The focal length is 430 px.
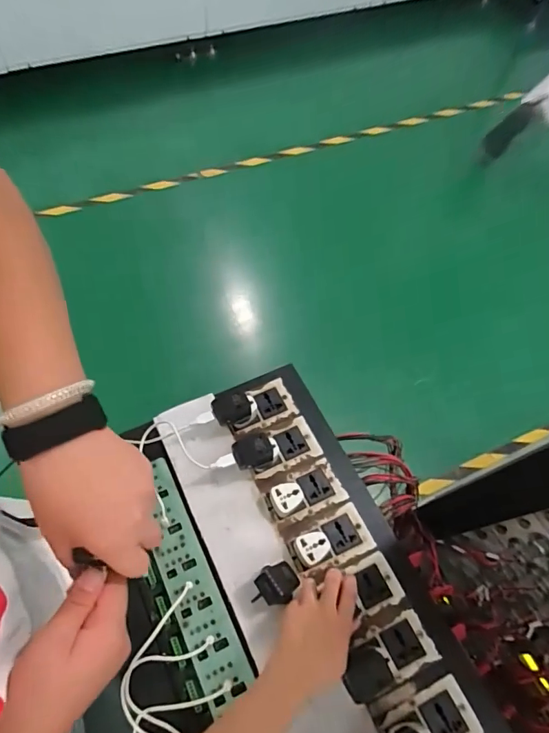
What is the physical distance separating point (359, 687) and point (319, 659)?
6.9cm

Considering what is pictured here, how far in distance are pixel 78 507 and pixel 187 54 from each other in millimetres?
2769

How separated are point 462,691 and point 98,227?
2019 mm

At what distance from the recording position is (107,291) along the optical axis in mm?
2233

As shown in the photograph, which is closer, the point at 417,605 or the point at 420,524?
the point at 417,605

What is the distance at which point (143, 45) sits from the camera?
228.5 centimetres

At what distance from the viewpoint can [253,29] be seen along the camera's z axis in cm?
238.9

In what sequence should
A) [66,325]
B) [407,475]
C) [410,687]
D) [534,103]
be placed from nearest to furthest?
[66,325]
[410,687]
[407,475]
[534,103]

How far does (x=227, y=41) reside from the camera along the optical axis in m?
2.41

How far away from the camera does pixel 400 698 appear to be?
0.47m

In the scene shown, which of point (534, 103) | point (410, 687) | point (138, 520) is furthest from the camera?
point (534, 103)

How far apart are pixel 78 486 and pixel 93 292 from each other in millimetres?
2030

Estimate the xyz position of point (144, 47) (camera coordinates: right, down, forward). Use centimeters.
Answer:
(-66.3, -157.3, 228.5)

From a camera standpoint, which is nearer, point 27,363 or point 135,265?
point 27,363

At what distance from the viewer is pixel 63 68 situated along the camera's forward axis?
2.21 metres

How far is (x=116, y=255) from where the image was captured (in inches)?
81.94

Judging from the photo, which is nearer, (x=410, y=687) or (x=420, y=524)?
(x=410, y=687)

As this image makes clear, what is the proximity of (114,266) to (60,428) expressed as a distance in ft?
6.50

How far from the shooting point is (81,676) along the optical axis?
260mm

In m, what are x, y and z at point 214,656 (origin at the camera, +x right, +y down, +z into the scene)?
(-0.072, 0.346, 0.479)

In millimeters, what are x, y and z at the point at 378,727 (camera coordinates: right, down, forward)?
(114, 403, 457)

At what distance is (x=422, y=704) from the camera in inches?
18.59

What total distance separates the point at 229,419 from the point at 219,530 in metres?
0.15
